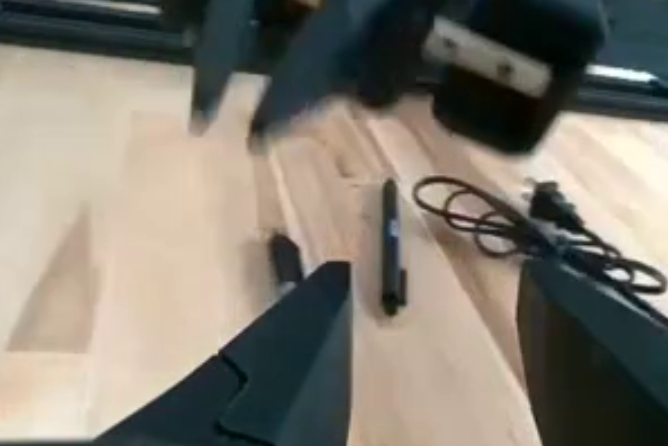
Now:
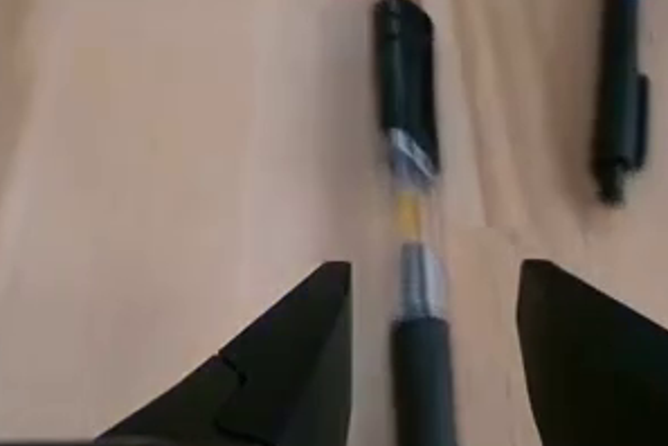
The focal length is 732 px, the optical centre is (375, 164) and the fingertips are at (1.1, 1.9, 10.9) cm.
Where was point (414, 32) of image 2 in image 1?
[291, 251]
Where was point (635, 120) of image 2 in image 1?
[400, 285]
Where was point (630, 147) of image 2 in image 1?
[399, 295]
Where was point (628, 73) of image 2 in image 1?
[396, 267]
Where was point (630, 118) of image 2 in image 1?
[398, 284]
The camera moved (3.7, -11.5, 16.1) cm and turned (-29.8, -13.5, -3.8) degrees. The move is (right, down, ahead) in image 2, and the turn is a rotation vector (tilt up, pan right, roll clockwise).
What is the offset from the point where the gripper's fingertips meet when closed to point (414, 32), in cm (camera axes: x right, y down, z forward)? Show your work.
Same point in image 1: (291, 251)
Lens distortion: small
Corrected for the turn = (291, 251) rotated by (29.8, 13.5, 3.8) degrees = (476, -149)
Shift in y = -149 - 32 = -181 px
Pixels from centre = -149 - 164 = -313 px
Depth = (focal length * move down - pixels from centre * move ahead) / shift = (732 * (-11.5) - (-313) * 16.1) / (-181) = (-8418 - (-5039.3)) / (-181) = -3378.7 / (-181) = 18.7 cm
Right of the camera = (x - centre x) * depth / focal length = (414 - 375) * 18.7 / 732 = 1.0 cm
Down from the camera = (y - centre y) * depth / focal length = (32 - 164) * 18.7 / 732 = -3.4 cm
From the fingertips = (right, down, depth) - fingertips = (1.0, -3.4, 18.7) - (1.1, 1.9, 10.9) = (-0.1, -5.3, 7.8) cm
Between the fingers? no
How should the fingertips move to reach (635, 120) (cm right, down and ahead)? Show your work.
Same point in image 1: (400, 285)
Lens distortion: small
Corrected for the turn = (400, 285) rotated by (29.8, 13.5, 3.8) degrees = (592, -105)
Shift in y = -105 - 120 = -225 px
Pixels from centre = -105 - 164 = -269 px
Depth = (focal length * move down - pixels from centre * move ahead) / shift = (732 * (-11.5) - (-269) * 16.1) / (-225) = (-8418 - (-4330.9)) / (-225) = -4087.1 / (-225) = 18.2 cm
Right of the camera = (x - centre x) * depth / focal length = (635 - 375) * 18.2 / 732 = 6.5 cm
Down from the camera = (y - centre y) * depth / focal length = (120 - 164) * 18.2 / 732 = -1.1 cm
From the fingertips = (right, down, depth) - fingertips = (6.5, -1.1, 18.2) - (1.1, 1.9, 10.9) = (5.4, -3.0, 7.3) cm
Between the fingers? no
